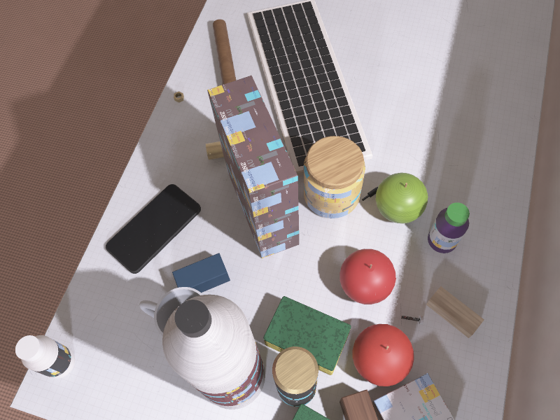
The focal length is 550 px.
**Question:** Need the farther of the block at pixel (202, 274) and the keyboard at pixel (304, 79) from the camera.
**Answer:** The keyboard

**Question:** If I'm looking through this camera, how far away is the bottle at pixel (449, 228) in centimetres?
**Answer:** 76.1 cm

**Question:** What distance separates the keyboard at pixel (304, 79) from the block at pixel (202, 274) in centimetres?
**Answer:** 39.1 cm

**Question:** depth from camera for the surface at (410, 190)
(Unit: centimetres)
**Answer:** 79.5 cm

